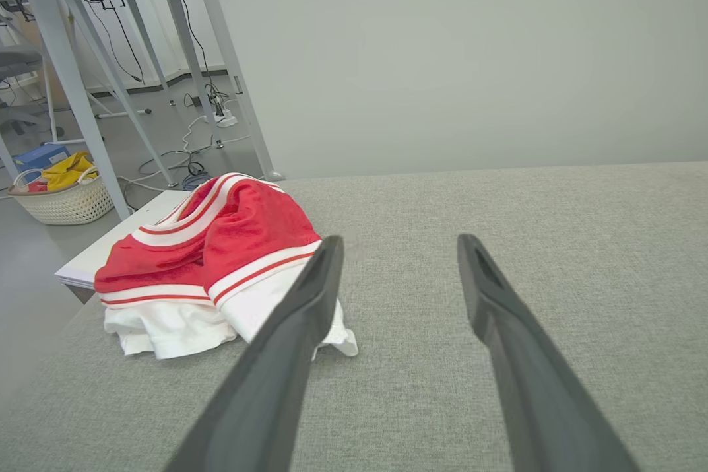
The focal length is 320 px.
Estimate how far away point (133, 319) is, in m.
0.252
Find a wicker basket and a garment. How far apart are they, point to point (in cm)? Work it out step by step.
Wicker basket: pixel (64, 194), depth ≈ 102.5 cm
Garment: pixel (210, 261), depth ≈ 25.1 cm
Difference across the image ≈ 93.5 cm
Depth difference = 102.5 − 25.1 = 77.4 cm
Straight-line distance = √(difference across the image² + depth difference²) = √(93.5² + 77.4²) = 121.4 cm
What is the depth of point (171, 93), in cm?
252.8
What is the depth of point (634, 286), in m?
0.260
